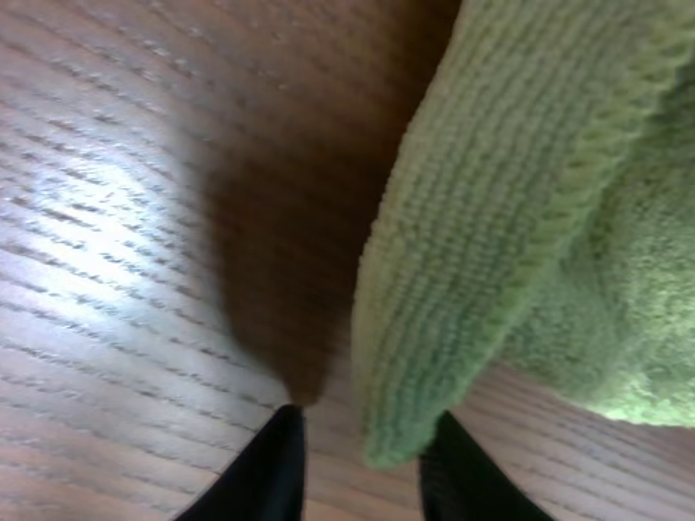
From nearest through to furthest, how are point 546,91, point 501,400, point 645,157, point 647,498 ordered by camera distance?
point 546,91
point 645,157
point 501,400
point 647,498

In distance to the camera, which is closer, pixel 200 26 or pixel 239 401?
pixel 200 26

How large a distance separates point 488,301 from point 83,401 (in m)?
0.08

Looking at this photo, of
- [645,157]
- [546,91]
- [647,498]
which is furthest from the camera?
[647,498]

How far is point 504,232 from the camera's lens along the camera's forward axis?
63 mm

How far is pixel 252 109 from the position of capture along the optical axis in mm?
76

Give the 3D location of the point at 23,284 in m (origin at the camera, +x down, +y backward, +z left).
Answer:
(0.004, -0.082, 0.056)

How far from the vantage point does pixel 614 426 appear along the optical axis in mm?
118

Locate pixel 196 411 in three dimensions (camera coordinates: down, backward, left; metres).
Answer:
(0.032, -0.098, 0.032)

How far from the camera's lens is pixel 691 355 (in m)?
0.10

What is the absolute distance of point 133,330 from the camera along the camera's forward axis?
0.290ft

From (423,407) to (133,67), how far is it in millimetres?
68

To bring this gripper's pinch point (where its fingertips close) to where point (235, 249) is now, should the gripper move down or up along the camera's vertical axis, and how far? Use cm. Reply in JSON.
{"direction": "up", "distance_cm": 3.6}

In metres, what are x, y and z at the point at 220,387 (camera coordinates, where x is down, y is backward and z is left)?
(0.026, -0.096, 0.026)

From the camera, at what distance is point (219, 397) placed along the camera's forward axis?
0.10 metres

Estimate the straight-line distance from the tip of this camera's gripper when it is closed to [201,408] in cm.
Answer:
3.1

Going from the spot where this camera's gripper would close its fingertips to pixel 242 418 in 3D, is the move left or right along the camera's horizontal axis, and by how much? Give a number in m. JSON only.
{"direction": "left", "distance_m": 0.023}

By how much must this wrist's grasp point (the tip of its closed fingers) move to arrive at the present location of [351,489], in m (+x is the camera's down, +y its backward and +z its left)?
(0.022, -0.019, -0.001)

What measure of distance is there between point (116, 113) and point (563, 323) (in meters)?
0.09

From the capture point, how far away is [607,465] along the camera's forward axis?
0.12 metres

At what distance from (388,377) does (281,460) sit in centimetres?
2.3

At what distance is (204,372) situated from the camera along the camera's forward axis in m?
0.09

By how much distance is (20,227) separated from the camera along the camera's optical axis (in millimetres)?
78

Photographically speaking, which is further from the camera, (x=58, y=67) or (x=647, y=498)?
(x=647, y=498)

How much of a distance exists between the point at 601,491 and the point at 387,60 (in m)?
0.13

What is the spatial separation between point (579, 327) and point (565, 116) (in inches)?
1.91

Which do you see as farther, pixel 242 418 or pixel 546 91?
pixel 242 418
